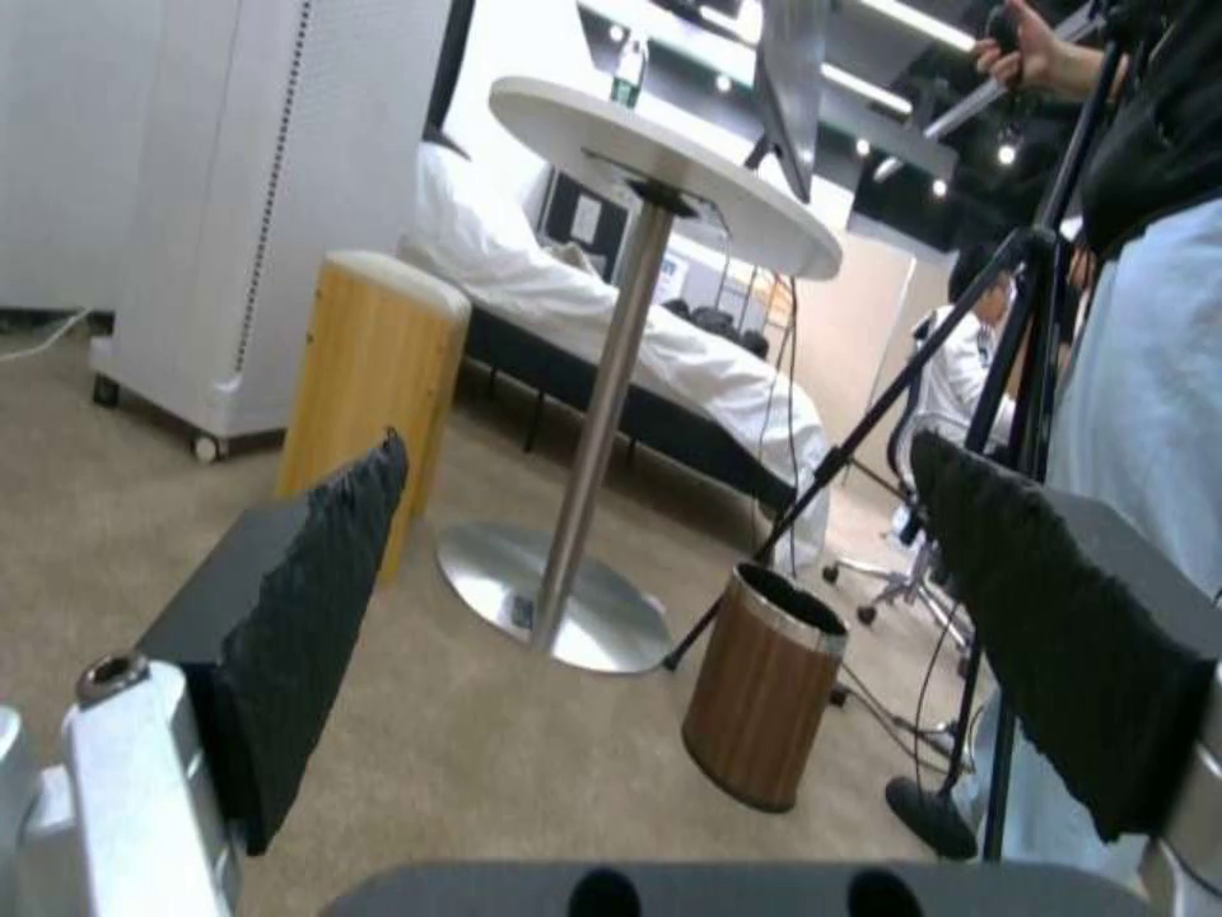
1. Hey, how wide's the trash bin at pixel (x=778, y=641)?
Maybe 7.9 inches.
